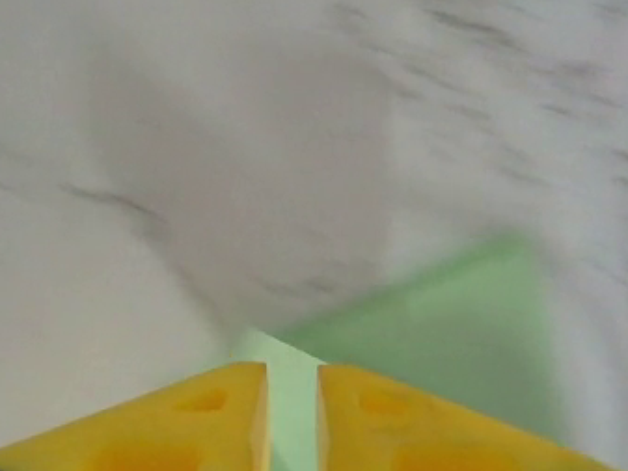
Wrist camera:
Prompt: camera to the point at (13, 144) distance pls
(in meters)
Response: About 0.113 meters

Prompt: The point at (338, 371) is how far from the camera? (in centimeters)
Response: About 8.8 centimeters

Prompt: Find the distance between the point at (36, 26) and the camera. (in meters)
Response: About 0.113 meters

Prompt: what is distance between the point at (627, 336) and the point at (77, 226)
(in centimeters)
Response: About 15.5 centimeters

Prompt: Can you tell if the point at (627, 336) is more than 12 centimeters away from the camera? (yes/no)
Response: Yes

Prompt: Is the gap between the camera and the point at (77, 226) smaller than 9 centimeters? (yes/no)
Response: No

